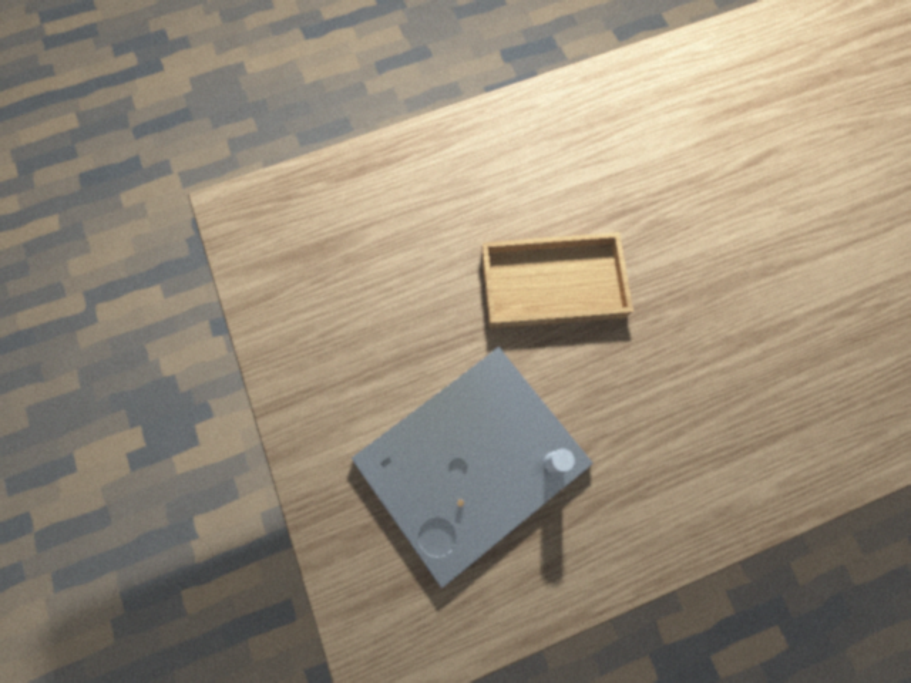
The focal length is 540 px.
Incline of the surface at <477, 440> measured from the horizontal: 0°
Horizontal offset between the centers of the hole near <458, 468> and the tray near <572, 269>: 21.2 centimeters
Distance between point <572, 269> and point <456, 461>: 23.0 centimeters
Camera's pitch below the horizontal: 75°
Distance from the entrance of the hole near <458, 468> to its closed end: 0.7 centimeters
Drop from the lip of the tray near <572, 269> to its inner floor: 1.6 centimeters
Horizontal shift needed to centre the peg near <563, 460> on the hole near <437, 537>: 12.6 centimeters
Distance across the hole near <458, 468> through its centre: 1.8 centimeters
